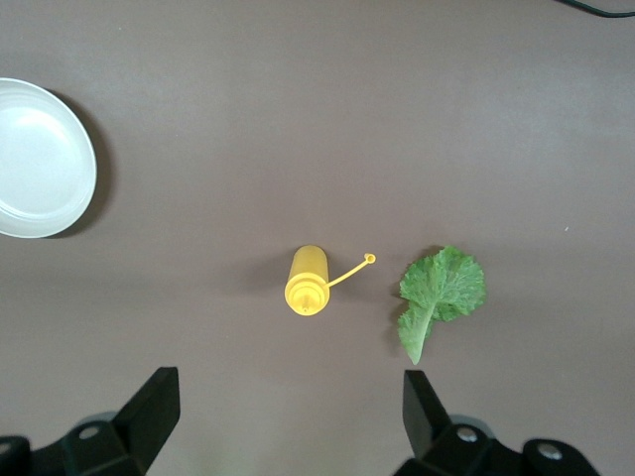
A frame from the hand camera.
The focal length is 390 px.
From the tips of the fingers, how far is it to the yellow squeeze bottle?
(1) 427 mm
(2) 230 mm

(2) 230 mm

